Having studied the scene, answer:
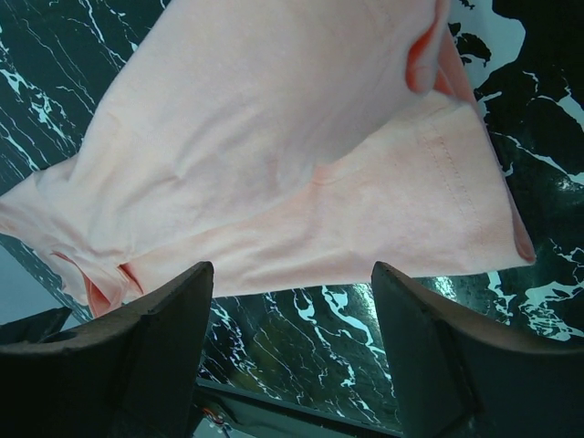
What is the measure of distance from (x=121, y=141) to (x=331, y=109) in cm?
17.9

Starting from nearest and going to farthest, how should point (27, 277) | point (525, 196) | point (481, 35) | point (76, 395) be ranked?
point (76, 395) → point (481, 35) → point (525, 196) → point (27, 277)

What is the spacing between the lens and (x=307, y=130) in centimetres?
19.3

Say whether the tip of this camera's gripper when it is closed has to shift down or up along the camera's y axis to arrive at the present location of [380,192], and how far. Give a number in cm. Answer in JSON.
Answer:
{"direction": "up", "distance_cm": 3.6}

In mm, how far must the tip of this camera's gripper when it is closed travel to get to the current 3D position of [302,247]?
105

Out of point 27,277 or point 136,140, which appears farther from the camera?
point 27,277

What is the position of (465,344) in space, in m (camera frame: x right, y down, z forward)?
(0.033, 0.024, 0.069)

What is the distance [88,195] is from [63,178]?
3.2 centimetres

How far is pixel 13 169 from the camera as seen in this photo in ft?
1.408

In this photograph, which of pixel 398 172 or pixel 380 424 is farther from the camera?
pixel 380 424

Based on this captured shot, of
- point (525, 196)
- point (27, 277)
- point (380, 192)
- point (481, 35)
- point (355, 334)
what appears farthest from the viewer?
point (27, 277)

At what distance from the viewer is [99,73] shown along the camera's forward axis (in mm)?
253

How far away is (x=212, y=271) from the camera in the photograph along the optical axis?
0.151 m

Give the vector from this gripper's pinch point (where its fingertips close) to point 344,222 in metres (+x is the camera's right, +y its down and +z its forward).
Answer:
(0.032, -0.020, 0.073)

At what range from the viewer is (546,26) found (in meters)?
0.127

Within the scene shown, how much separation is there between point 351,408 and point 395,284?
0.334 meters

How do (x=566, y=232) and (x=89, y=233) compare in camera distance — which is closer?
(x=566, y=232)

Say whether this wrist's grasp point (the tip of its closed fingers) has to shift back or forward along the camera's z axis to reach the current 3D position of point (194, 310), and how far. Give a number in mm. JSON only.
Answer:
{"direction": "back", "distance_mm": 27}

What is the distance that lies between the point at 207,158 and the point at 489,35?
17.1cm

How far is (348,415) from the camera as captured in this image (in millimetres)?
410

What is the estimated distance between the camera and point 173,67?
0.682 ft

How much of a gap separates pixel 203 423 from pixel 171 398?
78.6cm

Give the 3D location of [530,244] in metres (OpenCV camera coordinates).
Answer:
(0.117, 0.011, 0.176)

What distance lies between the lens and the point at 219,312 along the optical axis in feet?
1.318

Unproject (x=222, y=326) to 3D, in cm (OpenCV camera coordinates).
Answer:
(-8.6, 12.1, 41.9)

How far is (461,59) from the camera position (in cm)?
14.4

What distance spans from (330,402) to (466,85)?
1.230ft
